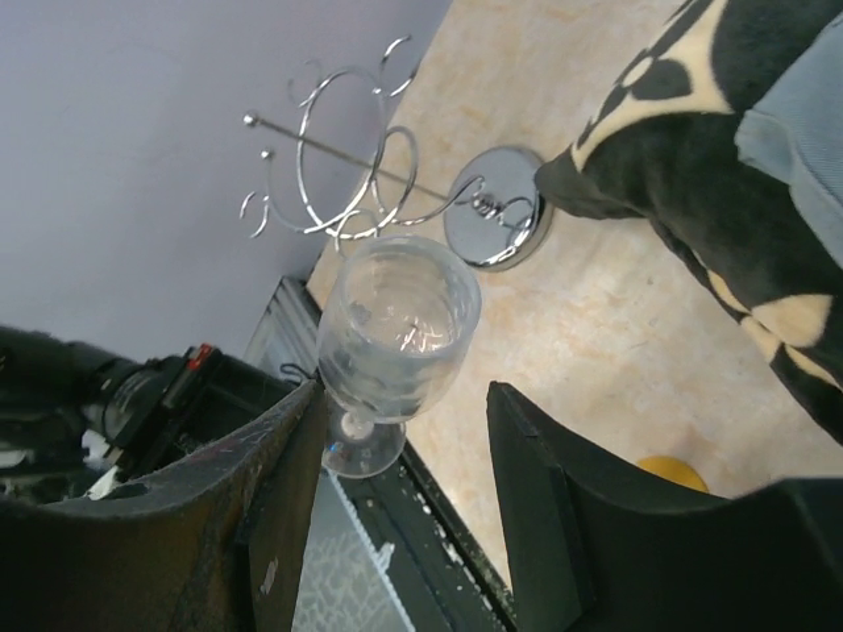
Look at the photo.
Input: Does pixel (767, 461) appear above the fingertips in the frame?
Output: No.
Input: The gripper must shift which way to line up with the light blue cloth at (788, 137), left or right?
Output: Right.
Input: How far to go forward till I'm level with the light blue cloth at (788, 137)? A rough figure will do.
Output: 0.12 m.
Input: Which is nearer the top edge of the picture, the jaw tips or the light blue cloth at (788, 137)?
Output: The light blue cloth at (788, 137).
